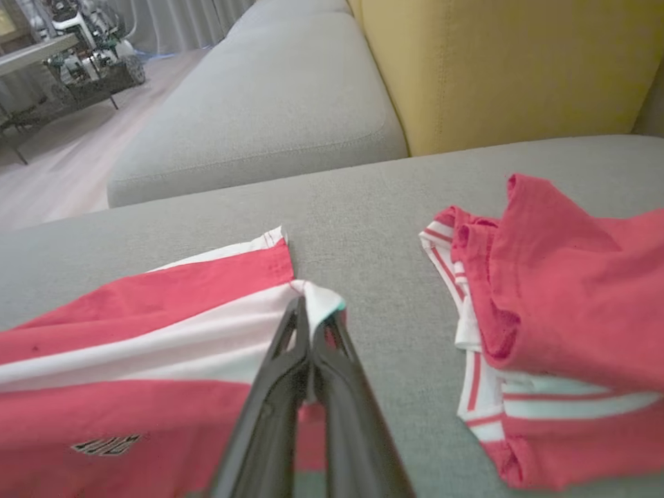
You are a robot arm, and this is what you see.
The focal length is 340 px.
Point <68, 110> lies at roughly 86 in from the camera.
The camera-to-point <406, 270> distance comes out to 11 in.
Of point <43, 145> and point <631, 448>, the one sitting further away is point <43, 145>.
